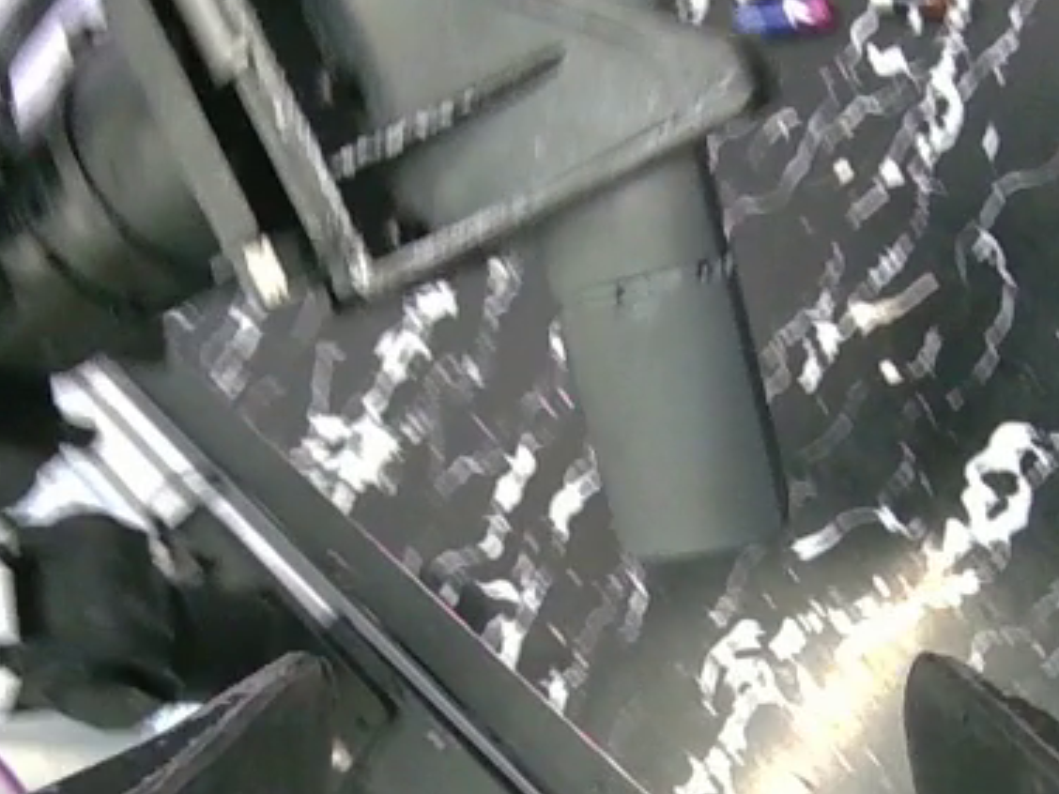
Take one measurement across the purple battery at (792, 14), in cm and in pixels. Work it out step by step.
True span: about 4.4 cm
Edges: (735, 19), (834, 12)
Span in pixels = sqrt((834 - 735)^2 + (19 - 12)^2) = 99 px
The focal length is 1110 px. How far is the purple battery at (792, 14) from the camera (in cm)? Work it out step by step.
Depth = focal length * true span / span in pixels = 1110 * 4.4 / 99 = 49.3 cm
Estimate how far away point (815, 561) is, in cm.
43.2
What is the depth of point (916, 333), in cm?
42.4
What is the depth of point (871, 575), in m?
0.42
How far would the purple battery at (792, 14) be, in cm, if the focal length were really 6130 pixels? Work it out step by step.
Depth = focal length * true span / span in pixels = 6130 * 4.4 / 99 = 272.4 cm
